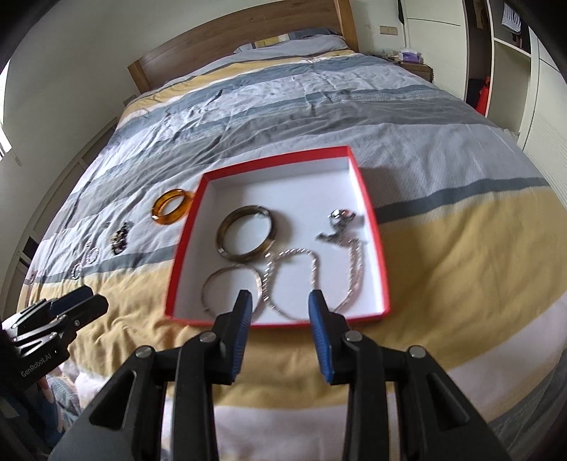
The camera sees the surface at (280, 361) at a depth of 0.168m.
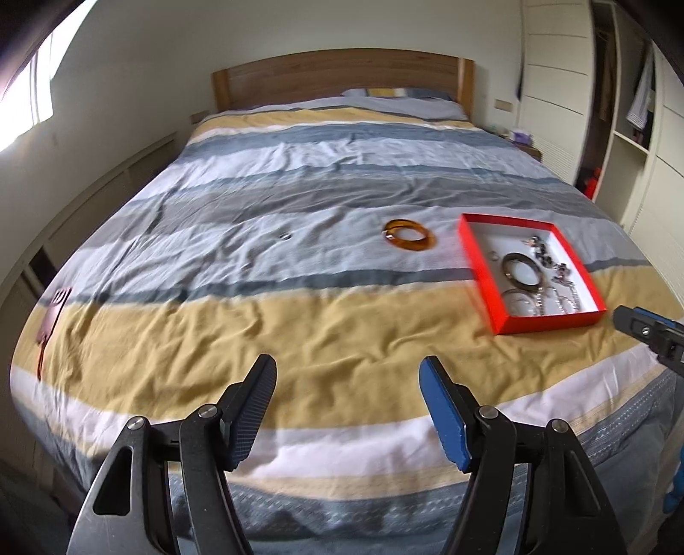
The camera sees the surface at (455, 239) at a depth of 0.404m.
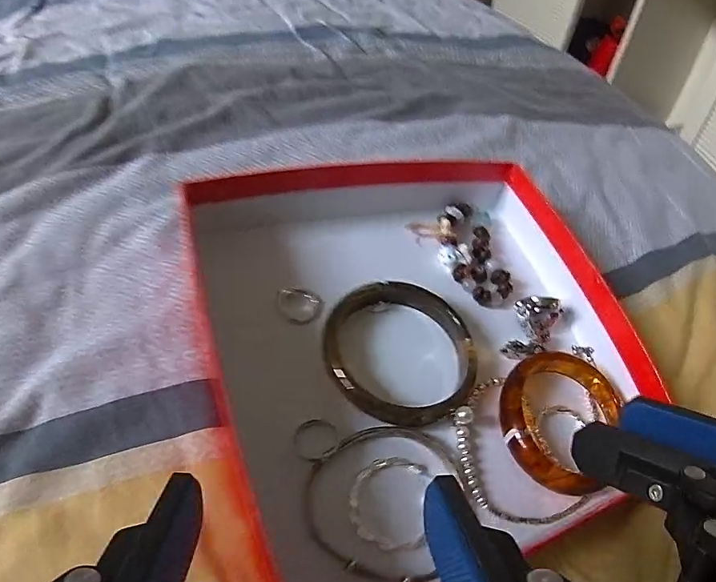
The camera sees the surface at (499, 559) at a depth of 0.076m.
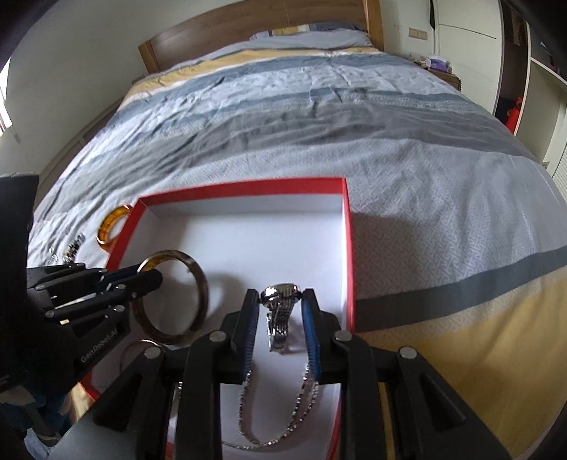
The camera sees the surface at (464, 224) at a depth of 0.146m.
